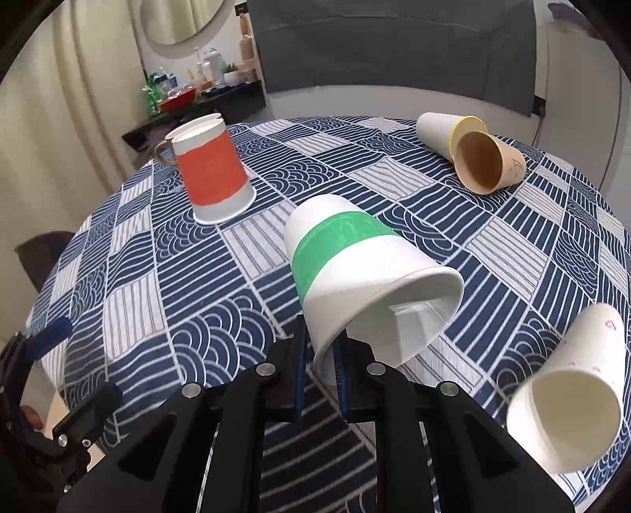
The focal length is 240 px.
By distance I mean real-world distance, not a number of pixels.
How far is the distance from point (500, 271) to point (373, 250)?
0.139 m

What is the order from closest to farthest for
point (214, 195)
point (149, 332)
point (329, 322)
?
point (329, 322) < point (149, 332) < point (214, 195)

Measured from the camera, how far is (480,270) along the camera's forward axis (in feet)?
0.503

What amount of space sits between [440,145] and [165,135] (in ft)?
3.542

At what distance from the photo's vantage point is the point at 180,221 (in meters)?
0.241

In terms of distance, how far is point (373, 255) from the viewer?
8.6cm

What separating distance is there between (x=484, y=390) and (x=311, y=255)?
125 mm

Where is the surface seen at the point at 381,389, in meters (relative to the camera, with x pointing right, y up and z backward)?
(0.022, -0.042, -0.070)

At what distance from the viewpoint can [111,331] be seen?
0.152 m

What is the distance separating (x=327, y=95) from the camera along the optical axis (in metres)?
0.822

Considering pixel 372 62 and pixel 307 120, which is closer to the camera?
pixel 307 120

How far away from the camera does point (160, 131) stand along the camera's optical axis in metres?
0.808

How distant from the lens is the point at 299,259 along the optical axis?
0.115 metres

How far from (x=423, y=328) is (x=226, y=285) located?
0.138 meters

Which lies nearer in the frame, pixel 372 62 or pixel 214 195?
pixel 214 195

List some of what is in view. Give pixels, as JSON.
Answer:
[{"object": "green band", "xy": [338, 236]}, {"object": "pink-marked white cup", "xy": [572, 407]}]

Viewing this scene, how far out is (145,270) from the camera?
0.197 meters

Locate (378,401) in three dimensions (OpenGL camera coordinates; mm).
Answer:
(21, -45, -68)
